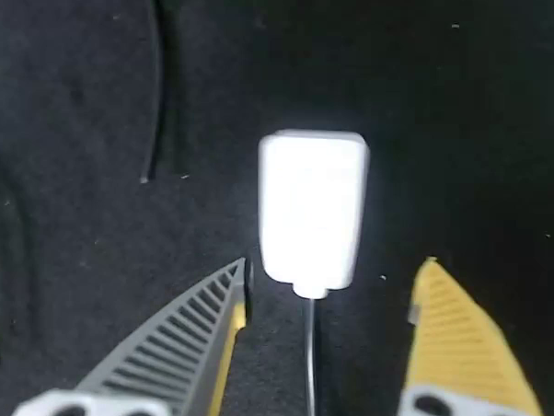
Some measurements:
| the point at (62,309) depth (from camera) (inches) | 6.8 |
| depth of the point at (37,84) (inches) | 5.9 |
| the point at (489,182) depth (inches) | 5.8 |
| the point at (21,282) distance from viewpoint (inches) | 6.7 |
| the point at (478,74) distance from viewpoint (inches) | 5.5 |
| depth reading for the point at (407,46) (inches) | 5.4 |
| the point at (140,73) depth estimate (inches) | 5.7 |
